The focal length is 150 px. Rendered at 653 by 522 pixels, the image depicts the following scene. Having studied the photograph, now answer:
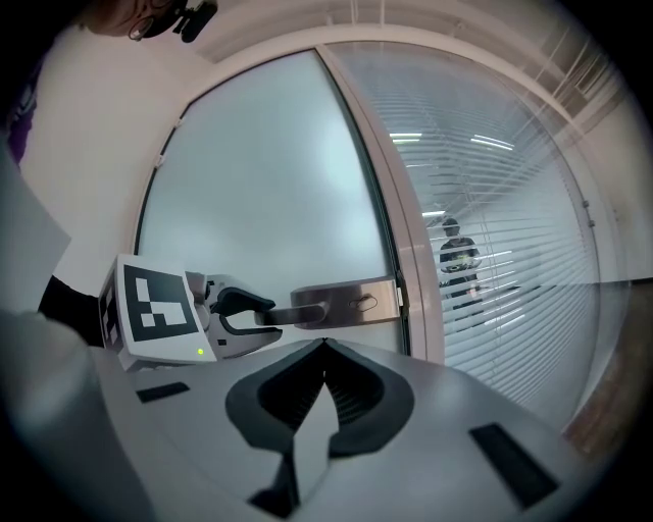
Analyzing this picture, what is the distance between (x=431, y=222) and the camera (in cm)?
23.5

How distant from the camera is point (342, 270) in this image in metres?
0.265

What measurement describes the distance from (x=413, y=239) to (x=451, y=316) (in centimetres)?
14.9

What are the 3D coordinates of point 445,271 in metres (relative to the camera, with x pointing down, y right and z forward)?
(0.017, 0.197, 0.218)

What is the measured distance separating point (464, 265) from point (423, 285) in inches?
3.91

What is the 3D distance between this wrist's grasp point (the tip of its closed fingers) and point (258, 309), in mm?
143

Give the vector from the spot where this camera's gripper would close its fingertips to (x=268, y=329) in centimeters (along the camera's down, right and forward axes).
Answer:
(3.7, -6.9, 7.9)

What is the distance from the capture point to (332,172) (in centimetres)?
29.4

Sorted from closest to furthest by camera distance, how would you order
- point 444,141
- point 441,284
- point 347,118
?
point 441,284, point 444,141, point 347,118

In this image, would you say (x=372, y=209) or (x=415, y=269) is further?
(x=372, y=209)

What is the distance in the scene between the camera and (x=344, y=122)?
31.0 centimetres

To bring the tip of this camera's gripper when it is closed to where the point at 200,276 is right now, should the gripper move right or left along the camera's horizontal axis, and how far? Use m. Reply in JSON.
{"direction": "left", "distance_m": 0.109}

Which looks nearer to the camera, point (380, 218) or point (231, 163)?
point (380, 218)

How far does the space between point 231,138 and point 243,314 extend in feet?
1.710

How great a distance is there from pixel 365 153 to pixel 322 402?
1.670ft

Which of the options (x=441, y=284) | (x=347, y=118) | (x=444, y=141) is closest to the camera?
(x=441, y=284)

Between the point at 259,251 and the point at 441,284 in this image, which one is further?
the point at 259,251

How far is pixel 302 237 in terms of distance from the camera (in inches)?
11.14

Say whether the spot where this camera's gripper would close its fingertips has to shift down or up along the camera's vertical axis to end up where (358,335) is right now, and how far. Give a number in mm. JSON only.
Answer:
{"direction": "down", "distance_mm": 76}

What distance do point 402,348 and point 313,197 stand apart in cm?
32.5

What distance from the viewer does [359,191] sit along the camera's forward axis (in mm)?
280

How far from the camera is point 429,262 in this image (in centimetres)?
21.5

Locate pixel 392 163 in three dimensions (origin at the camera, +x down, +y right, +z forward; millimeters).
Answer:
(-183, 123, 248)

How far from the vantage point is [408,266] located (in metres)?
0.222

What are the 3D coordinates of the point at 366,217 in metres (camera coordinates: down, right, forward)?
(-0.080, 0.074, 0.271)

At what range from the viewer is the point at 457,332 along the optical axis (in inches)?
8.14

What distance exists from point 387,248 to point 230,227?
331 millimetres
